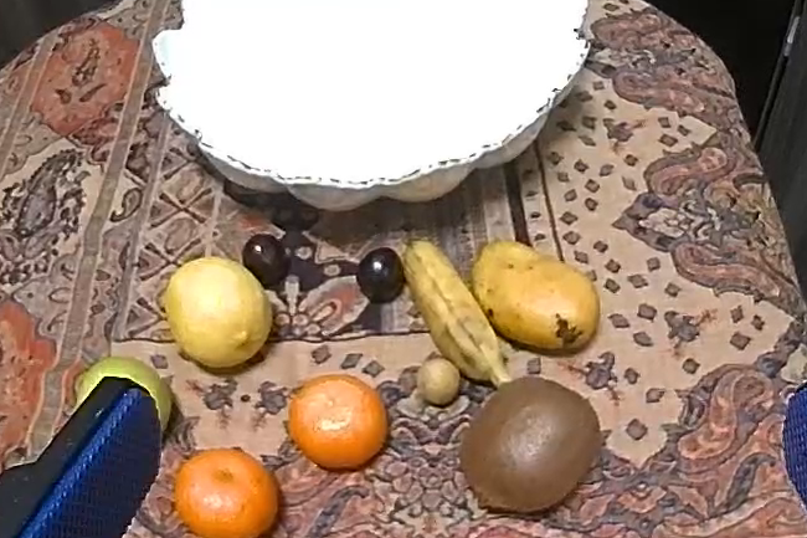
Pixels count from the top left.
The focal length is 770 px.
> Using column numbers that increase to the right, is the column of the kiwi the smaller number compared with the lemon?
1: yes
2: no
2
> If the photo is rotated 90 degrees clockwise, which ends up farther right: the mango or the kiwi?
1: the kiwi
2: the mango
2
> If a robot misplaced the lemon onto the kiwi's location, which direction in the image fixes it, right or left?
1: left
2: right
1
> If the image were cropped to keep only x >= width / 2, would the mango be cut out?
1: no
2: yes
1
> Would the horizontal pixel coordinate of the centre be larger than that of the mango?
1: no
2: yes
1
